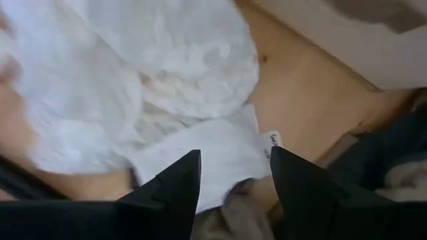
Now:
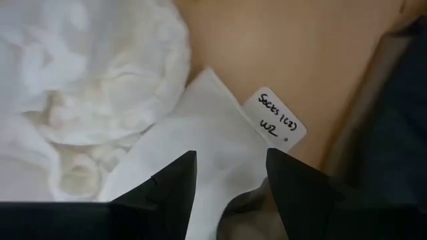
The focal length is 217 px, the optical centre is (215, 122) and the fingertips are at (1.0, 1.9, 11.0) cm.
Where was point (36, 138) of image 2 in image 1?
[136, 91]
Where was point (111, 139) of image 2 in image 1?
[184, 114]
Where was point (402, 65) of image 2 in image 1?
[351, 150]
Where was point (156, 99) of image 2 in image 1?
[224, 105]
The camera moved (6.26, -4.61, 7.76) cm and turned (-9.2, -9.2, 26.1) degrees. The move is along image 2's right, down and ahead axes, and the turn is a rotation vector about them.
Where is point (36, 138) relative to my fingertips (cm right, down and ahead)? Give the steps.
In image 1: (136, 91)
Lens distortion: small
With the camera's turn undone = (136, 91) rotated by (9.2, 9.2, -26.1) degrees = (158, 88)
Disparity in x = 158 - 36 = 122 px
Pixels from centre = 158 - 215 = -57 px
Depth = (focal length * move right - pixels from centre * move ahead) / disparity = (217 * 6.26 - (-57) * 7.76) / 122 = (1358.42 - (-442.32)) / 122 = 1800.74 / 122 = 14.8 cm
Right of the camera ≈ -12.4 cm
Down from the camera ≈ 1.1 cm
Offset = (right, down, depth) - fingertips = (-12.4, 1.1, 14.8) - (1.0, 1.9, 11.0) = (-13.4, -0.8, 3.8) cm
Between the fingers? no
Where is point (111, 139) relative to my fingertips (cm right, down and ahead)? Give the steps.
In image 1: (184, 114)
Lens distortion: small
With the camera's turn undone = (184, 114) rotated by (9.2, 9.2, -26.1) degrees = (210, 87)
Disparity in x = 210 - 111 = 99 px
Pixels from centre = 210 - 215 = -5 px
Depth = (focal length * move right - pixels from centre * move ahead) / disparity = (217 * 6.26 - (-5) * 7.76) / 99 = (1358.42 - (-38.8)) / 99 = 1397.22 / 99 = 14.1 cm
Right of the camera = (x - centre x) * depth / focal length = (111 - 215) * 14.1 / 217 = -6.8 cm
Down from the camera = (y - centre y) * depth / focal length = (139 - 122) * 14.1 / 217 = 1.1 cm
Offset = (right, down, depth) - fingertips = (-6.8, 1.1, 14.1) - (1.0, 1.9, 11.0) = (-7.8, -0.8, 3.1) cm
Between the fingers? no
